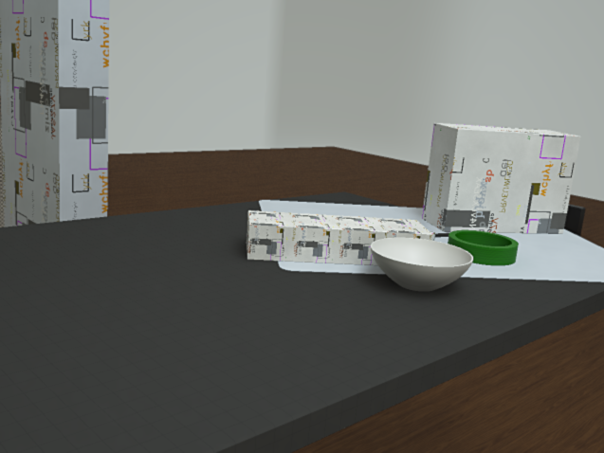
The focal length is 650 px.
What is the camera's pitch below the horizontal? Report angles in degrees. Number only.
14
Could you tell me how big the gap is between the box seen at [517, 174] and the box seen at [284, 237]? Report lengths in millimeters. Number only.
146
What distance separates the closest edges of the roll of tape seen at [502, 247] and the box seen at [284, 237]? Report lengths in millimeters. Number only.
49
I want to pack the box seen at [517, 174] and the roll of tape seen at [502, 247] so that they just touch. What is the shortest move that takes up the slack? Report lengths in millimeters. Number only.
78
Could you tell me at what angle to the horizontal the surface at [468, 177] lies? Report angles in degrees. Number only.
90
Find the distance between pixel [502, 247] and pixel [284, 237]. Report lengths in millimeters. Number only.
289
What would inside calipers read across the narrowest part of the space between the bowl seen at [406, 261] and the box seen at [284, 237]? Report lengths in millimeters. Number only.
9
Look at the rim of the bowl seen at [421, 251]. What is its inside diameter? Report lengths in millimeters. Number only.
112
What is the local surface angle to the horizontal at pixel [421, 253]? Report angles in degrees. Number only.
53
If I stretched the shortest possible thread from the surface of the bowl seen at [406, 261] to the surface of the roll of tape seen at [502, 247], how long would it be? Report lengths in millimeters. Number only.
86
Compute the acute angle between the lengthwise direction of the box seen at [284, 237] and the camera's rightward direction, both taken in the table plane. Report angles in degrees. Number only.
6
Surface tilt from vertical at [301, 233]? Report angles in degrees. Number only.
0
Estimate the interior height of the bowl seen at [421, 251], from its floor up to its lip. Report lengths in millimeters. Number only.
37
